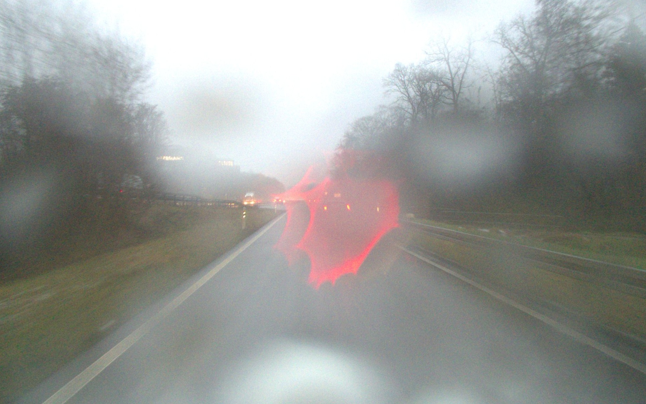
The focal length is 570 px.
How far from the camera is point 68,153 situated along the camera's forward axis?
17253 mm

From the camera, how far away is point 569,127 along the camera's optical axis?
33837mm

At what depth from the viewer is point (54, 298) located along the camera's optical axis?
28.3ft

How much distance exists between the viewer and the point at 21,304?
26.5 ft

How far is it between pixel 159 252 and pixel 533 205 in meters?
28.4

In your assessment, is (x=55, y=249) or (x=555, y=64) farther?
(x=555, y=64)

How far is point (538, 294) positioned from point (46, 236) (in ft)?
46.4

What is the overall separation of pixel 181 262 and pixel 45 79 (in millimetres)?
7254

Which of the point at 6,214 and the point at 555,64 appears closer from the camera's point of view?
the point at 6,214

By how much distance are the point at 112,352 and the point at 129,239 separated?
1776 centimetres

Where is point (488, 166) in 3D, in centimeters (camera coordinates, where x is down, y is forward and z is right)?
(-249, 4167, 1219)

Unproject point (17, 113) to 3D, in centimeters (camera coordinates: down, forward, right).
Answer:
(-227, 1532, -827)

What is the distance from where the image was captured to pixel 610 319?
7.04 metres

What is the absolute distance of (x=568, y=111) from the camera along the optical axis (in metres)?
34.9

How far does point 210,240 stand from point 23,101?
7.04 m

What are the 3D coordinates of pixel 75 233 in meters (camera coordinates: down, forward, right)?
(1.03, 19.46, -8.50)

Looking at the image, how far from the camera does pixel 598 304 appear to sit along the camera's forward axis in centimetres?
762

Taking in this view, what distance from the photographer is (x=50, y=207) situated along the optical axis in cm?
1551

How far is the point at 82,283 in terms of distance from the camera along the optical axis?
10143mm

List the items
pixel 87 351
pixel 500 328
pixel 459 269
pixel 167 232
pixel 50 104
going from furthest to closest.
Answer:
pixel 167 232, pixel 50 104, pixel 459 269, pixel 500 328, pixel 87 351

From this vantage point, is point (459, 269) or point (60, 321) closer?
point (60, 321)

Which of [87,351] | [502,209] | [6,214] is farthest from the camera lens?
[502,209]

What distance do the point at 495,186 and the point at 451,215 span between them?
601 cm
